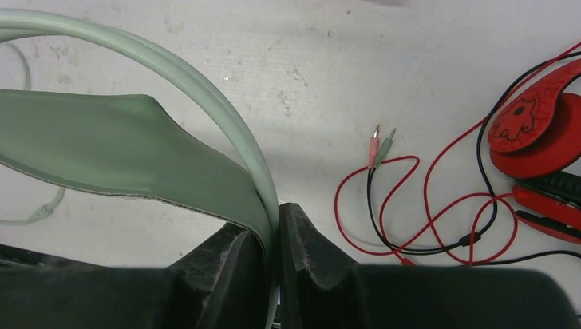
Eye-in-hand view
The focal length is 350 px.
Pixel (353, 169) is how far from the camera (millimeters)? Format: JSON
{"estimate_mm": 385}
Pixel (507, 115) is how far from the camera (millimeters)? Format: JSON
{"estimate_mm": 324}
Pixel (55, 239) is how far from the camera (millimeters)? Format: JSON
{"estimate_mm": 432}
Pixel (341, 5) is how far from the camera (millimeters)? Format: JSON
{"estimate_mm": 366}
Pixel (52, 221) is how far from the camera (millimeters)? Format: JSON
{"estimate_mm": 430}
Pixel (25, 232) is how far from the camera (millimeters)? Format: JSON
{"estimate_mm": 436}
